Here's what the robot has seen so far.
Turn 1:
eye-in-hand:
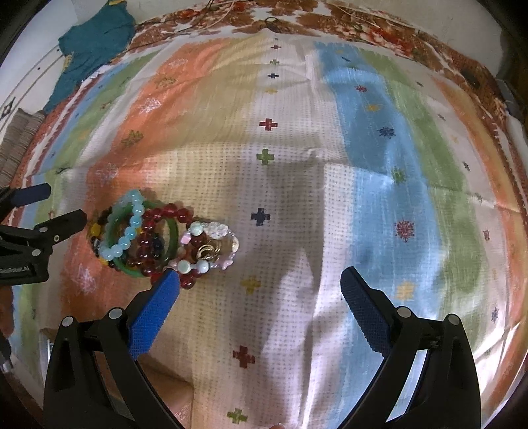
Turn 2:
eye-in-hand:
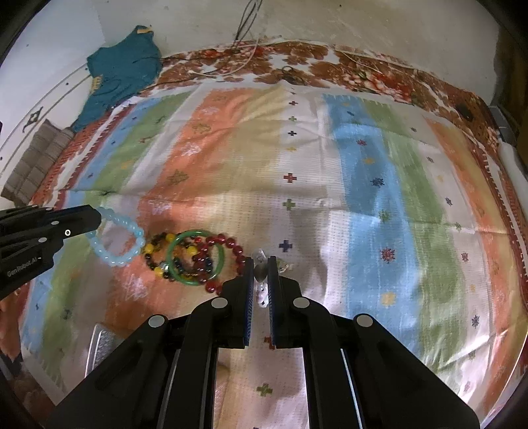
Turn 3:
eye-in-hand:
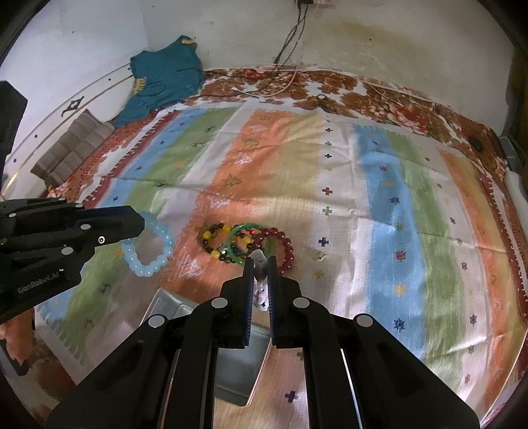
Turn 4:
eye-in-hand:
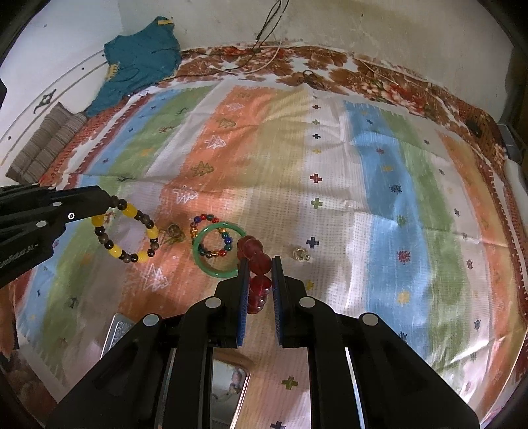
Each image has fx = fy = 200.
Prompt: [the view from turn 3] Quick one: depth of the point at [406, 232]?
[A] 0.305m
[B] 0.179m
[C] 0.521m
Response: [A]

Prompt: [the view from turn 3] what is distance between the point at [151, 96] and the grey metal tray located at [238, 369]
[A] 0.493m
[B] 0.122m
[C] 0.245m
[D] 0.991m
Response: [D]

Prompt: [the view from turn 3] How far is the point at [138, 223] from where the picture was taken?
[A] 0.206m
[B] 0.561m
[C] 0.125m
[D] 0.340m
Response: [C]

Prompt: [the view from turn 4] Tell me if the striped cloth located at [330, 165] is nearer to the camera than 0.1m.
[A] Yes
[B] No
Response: [B]

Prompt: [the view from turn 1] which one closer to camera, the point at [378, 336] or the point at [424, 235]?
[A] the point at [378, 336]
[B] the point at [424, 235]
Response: [A]

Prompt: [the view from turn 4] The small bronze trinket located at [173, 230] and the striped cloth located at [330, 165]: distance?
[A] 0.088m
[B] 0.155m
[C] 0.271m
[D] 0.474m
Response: [C]

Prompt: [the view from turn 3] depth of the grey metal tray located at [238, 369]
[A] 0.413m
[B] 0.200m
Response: [B]

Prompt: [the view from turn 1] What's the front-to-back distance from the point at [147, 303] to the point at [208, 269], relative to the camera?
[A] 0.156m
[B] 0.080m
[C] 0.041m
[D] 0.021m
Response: [B]

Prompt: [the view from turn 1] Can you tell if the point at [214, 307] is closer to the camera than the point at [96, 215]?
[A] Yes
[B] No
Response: [A]

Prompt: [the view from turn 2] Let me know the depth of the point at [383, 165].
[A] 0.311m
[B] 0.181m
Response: [A]

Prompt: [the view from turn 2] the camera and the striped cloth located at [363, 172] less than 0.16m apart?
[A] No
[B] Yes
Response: [A]

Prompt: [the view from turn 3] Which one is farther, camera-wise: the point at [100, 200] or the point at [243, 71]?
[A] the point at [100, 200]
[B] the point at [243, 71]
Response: [B]

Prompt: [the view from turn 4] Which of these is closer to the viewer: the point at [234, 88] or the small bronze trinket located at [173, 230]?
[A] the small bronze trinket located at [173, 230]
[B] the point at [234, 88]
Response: [A]

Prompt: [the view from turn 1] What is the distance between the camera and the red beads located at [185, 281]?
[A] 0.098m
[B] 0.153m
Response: [B]

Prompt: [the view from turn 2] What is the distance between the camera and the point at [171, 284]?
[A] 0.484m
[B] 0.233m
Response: [B]

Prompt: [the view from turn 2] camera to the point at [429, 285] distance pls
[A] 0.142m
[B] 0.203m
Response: [B]

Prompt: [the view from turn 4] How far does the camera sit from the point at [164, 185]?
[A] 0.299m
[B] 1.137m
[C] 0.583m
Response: [A]

